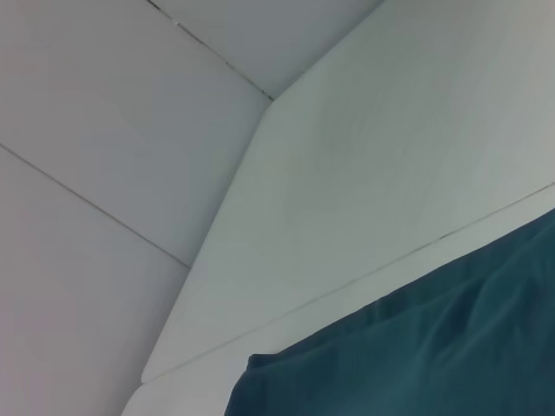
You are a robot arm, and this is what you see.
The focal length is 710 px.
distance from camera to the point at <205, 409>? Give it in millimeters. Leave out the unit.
732
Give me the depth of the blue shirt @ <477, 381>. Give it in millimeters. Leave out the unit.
411
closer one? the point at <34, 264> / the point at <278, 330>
point at <278, 330>
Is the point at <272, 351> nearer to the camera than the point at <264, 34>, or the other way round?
point at <272, 351>
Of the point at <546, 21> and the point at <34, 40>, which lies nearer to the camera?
point at <546, 21>
